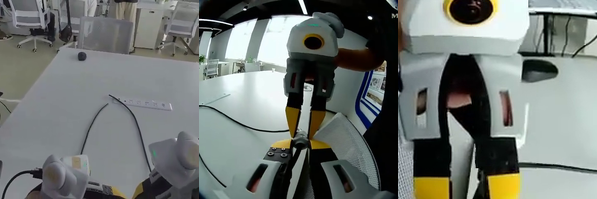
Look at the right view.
(1) What is the depth value of the point at 479,67? Tell me briefly.
Solution: About 5.8 in from the camera.
(2) I need to know which of the point at 506,131 and the point at 594,72 is farther from the camera. Tell me briefly.
Solution: The more distant is the point at 594,72.
(3) The point at 560,99 and the point at 516,188: which of them is farther from the lens? Tell me briefly.
Solution: Probably the point at 560,99.
(4) Report the point-to-point distance between the point at 516,188 and the point at 516,68. Tell me briefly.
Solution: It's about 3.2 in.
(5) The point at 517,117 is how far from the camera? Tell me briefly.
Solution: 5.6 in or so.
